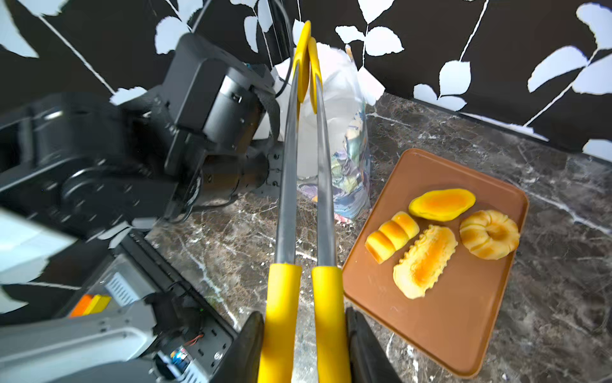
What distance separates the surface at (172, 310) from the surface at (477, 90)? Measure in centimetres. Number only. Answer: 79.2
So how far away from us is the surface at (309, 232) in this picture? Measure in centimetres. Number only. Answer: 50.9
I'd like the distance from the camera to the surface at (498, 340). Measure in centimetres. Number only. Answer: 37.9
